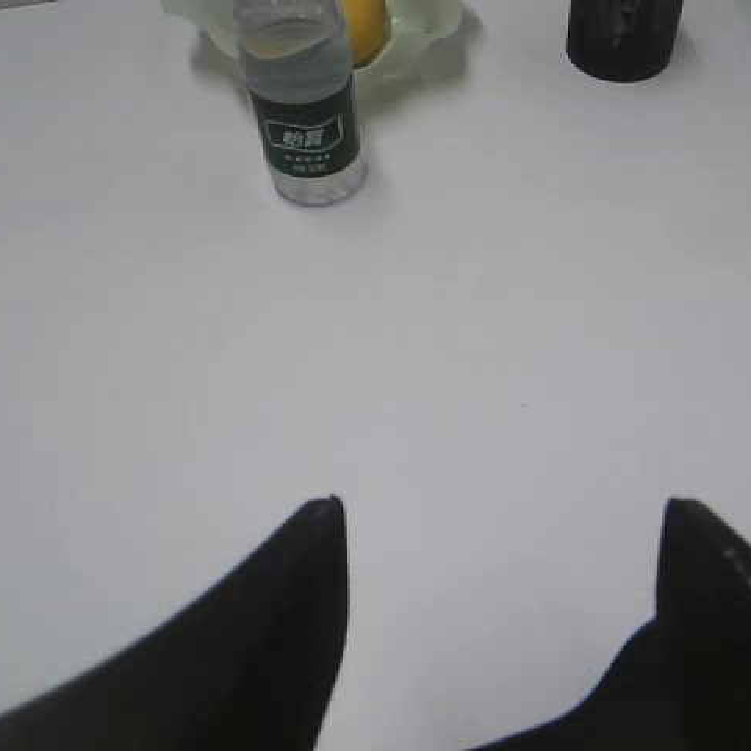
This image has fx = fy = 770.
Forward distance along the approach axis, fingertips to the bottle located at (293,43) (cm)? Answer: 31.7 cm
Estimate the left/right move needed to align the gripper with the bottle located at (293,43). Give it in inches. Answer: Left 3.9 in
